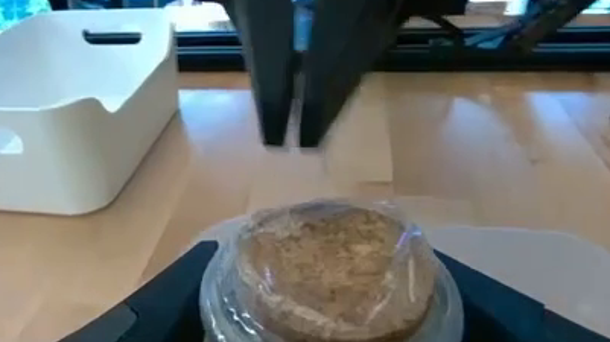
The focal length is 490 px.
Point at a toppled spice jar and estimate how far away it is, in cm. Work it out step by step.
Pixel: (330, 300)
Edges: (206, 326), (461, 326)
Size in the image = 461 - 206 = 255 px
Real size ≈ 3.9 cm
Depth = focal length * real size / size in the image = 490 * 3.9 / 255 = 7.5 cm
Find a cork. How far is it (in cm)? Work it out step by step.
Pixel: (336, 268)
Edges: (241, 281), (434, 281)
Size in the image = 434 - 241 = 193 px
Real size ≈ 3.0 cm
Depth = focal length * real size / size in the image = 490 * 3.0 / 193 = 7.6 cm
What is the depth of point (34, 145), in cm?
28.5
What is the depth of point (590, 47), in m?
0.451
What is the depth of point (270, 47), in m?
0.084
